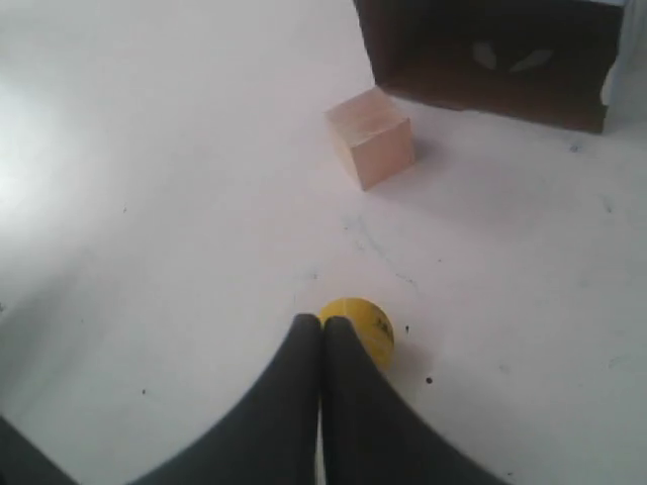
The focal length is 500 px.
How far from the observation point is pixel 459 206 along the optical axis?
0.435m

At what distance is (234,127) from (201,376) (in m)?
0.295

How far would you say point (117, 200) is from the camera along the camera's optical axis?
55.7 centimetres

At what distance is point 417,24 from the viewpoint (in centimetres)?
56.6

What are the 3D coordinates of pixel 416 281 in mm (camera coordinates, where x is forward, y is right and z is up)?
(402, 76, -49)

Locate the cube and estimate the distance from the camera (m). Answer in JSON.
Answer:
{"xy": [370, 135], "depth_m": 0.431}

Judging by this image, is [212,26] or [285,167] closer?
[285,167]

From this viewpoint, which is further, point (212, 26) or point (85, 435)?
point (212, 26)

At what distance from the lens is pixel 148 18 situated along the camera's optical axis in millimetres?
803

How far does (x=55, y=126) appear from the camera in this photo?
683 mm

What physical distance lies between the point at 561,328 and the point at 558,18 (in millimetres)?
358

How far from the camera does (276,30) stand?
26.95 inches

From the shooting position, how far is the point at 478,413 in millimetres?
333

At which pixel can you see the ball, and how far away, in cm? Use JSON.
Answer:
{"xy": [368, 324], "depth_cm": 33.6}

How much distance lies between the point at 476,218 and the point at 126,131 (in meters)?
0.446

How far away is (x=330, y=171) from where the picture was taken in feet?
1.640

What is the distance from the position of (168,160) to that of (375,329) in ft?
1.155

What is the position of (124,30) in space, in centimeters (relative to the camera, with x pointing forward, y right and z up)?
(80.0, -31.4, 30.3)

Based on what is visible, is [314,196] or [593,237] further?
[314,196]
